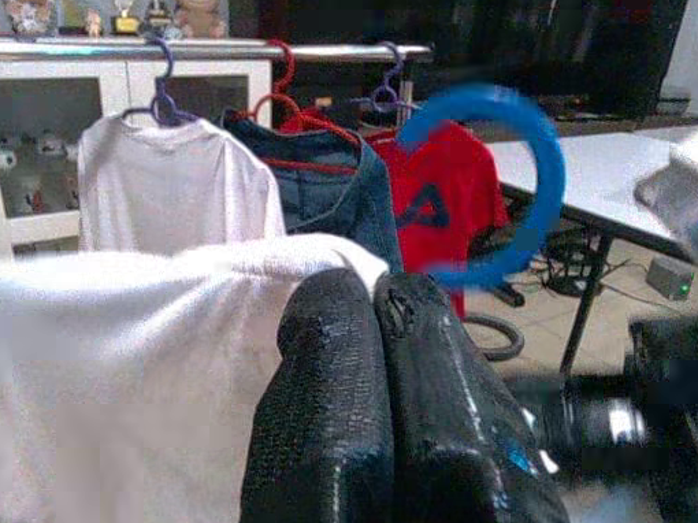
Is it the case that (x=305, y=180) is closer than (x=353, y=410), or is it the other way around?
(x=353, y=410)

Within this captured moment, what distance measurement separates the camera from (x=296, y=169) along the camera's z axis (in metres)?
0.814

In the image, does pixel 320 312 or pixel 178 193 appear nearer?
pixel 320 312

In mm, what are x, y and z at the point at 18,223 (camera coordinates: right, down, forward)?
(-724, -82, 1172)

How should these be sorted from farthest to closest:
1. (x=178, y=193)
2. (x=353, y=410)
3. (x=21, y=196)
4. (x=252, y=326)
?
(x=21, y=196), (x=178, y=193), (x=252, y=326), (x=353, y=410)

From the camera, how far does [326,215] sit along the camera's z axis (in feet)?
2.520

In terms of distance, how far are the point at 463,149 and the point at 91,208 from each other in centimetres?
57.9

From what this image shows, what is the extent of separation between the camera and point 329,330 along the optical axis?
0.071 meters

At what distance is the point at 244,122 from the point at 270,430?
784mm

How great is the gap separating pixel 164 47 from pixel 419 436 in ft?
2.383

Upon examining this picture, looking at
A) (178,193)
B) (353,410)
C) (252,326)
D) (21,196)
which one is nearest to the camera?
(353,410)

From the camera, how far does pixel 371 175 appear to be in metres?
0.778

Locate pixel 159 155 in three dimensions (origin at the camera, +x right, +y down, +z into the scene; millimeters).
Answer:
(-256, -143, 733)

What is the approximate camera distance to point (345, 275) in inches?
3.41

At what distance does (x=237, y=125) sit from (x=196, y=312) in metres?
0.726

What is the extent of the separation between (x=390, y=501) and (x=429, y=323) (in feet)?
0.082

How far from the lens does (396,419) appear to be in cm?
6.6

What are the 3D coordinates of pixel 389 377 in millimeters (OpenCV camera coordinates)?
(5, 15, 72)

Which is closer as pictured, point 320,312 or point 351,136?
point 320,312

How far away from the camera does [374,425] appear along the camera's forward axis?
6.0cm

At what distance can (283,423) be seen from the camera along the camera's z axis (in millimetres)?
62

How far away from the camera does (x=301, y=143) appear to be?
80.1 cm
